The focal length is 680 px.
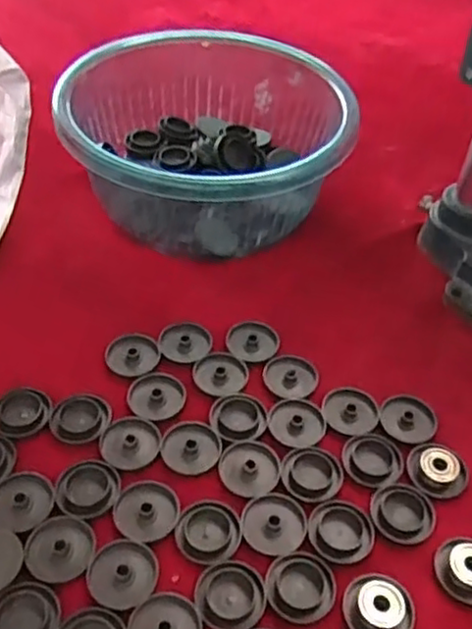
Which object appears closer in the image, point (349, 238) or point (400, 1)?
point (349, 238)

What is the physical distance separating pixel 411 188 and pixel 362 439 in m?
0.27

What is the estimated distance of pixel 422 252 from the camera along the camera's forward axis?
51.2cm

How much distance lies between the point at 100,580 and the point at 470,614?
17.8cm

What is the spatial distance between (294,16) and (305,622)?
69.5 centimetres

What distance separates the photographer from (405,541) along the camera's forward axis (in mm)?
350

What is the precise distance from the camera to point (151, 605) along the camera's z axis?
1.060 feet

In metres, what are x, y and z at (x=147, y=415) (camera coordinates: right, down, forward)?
(-0.051, 0.058, 0.397)

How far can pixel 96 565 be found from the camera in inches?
13.15

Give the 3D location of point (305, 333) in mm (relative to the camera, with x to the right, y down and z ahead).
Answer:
(46, 12, 449)

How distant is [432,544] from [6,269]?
0.33 metres

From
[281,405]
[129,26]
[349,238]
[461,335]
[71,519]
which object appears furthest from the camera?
[129,26]

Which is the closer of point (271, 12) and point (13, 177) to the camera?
point (13, 177)

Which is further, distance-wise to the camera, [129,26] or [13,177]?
[129,26]

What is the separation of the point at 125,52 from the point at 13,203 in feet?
0.49

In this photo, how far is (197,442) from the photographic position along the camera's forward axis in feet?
1.26

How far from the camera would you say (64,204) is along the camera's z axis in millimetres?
514

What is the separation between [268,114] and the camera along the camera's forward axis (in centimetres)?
58.4

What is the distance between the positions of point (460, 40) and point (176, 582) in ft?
2.27

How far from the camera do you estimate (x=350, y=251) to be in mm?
508

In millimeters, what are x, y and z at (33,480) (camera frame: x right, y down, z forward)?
(-107, 88, 364)

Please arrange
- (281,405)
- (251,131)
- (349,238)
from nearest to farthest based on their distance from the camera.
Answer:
(281,405) < (349,238) < (251,131)

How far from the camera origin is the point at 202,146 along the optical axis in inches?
21.55
